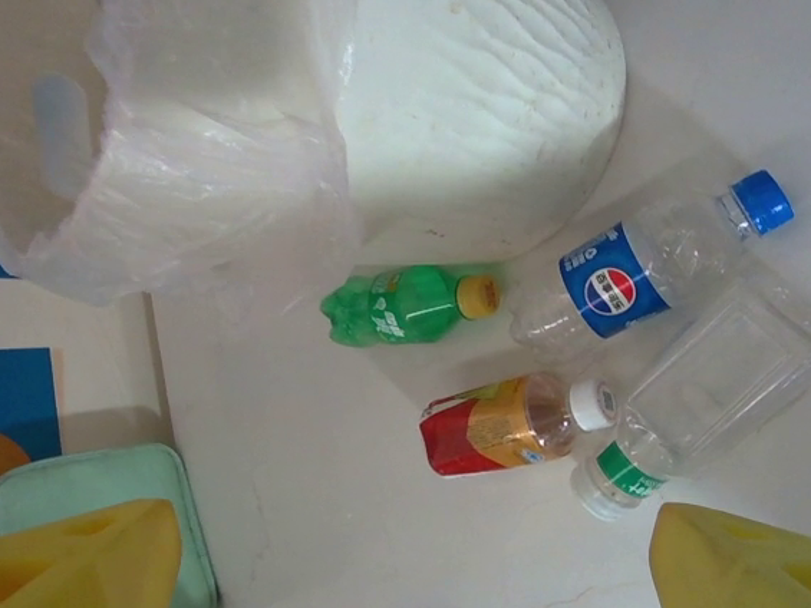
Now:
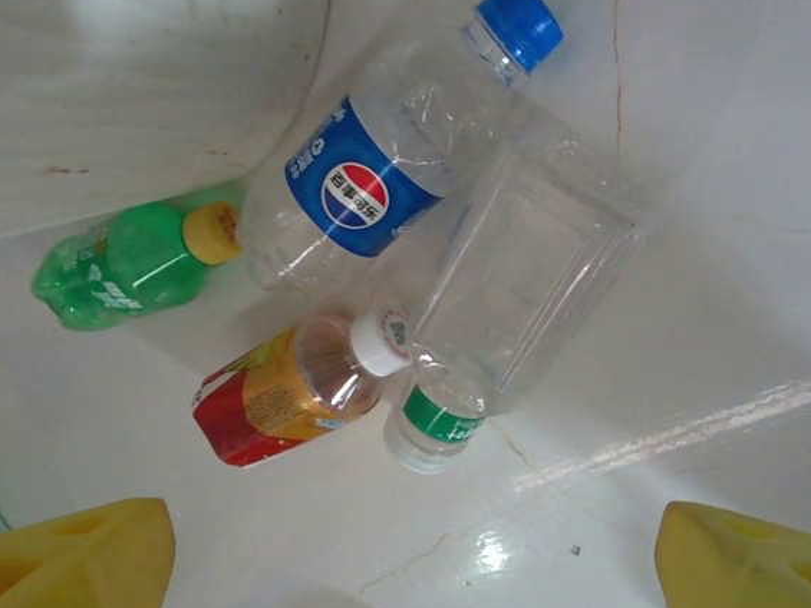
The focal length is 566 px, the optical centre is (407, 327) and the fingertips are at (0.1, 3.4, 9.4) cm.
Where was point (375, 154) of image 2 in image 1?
[634, 266]
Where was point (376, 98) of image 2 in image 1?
[646, 230]
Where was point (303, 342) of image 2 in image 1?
[530, 387]
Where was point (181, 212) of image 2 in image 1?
[453, 276]
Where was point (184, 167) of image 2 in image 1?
[484, 246]
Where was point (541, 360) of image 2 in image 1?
[720, 448]
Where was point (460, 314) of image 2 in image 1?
[663, 397]
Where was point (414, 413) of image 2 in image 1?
[606, 463]
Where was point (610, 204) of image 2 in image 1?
out of view
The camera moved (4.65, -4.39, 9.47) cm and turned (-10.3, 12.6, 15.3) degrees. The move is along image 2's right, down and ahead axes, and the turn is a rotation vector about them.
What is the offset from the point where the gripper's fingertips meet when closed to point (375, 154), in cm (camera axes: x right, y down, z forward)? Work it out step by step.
Same point in image 1: (634, 266)
Lens distortion: small
Corrected for the turn = (634, 266) rotated by (10.3, -12.6, -15.3) degrees = (470, 126)
Disparity in x = 470 - 375 = 95 px
Pixels from centre = 470 - 407 = 63 px
Depth = (focal length × move right - pixels from centre × move ahead) / disparity = (566 × 4.65 - 63 × 9.47) / 95 = (2631.9 - 596.61) / 95 = 2035.29 / 95 = 21.4 cm
Right of the camera = (x - centre x) × depth / focal length = (375 - 407) × 21.4 / 566 = -1.2 cm
Down from the camera = (y - centre y) × depth / focal length = (154 - 327) × 21.4 / 566 = -6.5 cm
Offset = (right, down, depth) - fingertips = (-1.2, -6.5, 21.4) - (0.1, 3.4, 9.4) = (-1.3, -9.9, 12.0) cm
Between the fingers? no
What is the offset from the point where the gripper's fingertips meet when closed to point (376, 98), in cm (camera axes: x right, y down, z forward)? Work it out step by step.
Same point in image 1: (646, 230)
Lens distortion: small
Corrected for the turn = (646, 230) rotated by (10.3, -12.6, -15.3) degrees = (473, 87)
Disparity in x = 473 - 376 = 97 px
Pixels from centre = 473 - 407 = 66 px
Depth = (focal length × move right - pixels from centre × move ahead) / disparity = (566 × 4.65 - 66 × 9.47) / 97 = (2631.9 - 625.02) / 97 = 2006.88 / 97 = 20.7 cm
Right of the camera = (x - centre x) × depth / focal length = (376 - 407) × 20.7 / 566 = -1.1 cm
Down from the camera = (y - centre y) × depth / focal length = (98 - 327) × 20.7 / 566 = -8.4 cm
Offset = (right, down, depth) - fingertips = (-1.1, -8.4, 20.7) - (0.1, 3.4, 9.4) = (-1.2, -11.8, 11.3) cm
Between the fingers? no
